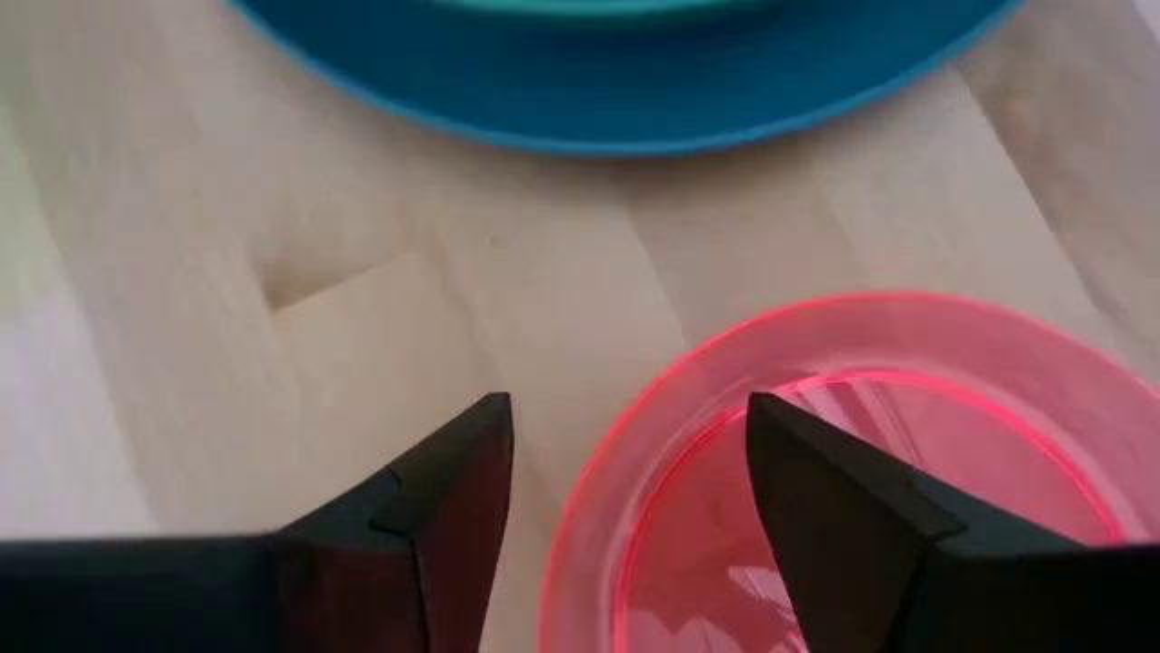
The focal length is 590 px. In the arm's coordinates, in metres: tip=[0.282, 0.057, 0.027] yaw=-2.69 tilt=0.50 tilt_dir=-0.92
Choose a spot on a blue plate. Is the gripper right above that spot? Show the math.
Blue plate: pixel (521, 84)
Where the gripper would land: (641, 422)
Offset right in the image ≈ -0.028 m
Offset up in the image ≈ 0.082 m
Image right, in the arm's axes = (cos(yaw), sin(yaw)) = (cos(-2.69), sin(-2.69)) = (-0.900, -0.436)
Image up, in the arm's axes = (-sin(yaw), cos(yaw)) = (0.436, -0.900)
Move = offset right × image right + offset up × image up = -0.028 × (-0.900, -0.436) + 0.082 × (0.436, -0.900) = (0.061, -0.062) m
Target = tip + move = (0.282, 0.057) + (0.061, -0.062) = (0.343, -0.005) m
Length of the move = √(0.061² + (-0.062)²) = 0.087 m
Lined up (within 0.02 m)? 0.087 ≥ 0.02, so no
